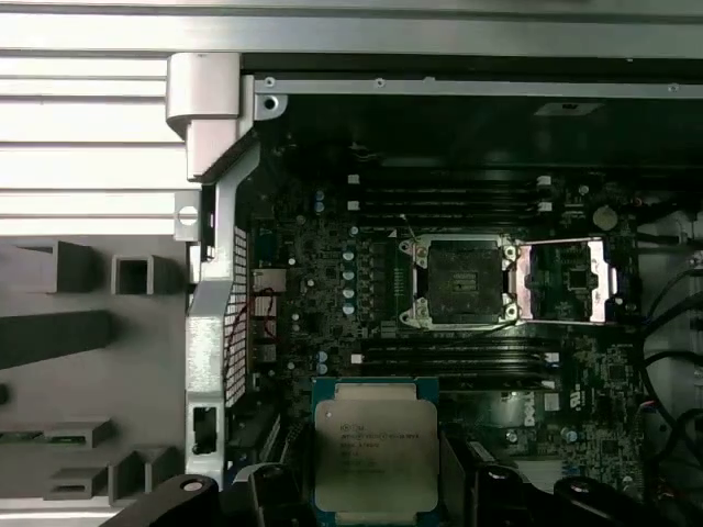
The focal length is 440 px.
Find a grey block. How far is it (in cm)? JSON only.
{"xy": [49, 335], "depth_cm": 28.3}
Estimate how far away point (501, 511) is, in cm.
9.4
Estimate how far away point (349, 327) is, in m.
0.341
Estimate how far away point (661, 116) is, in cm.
24.2
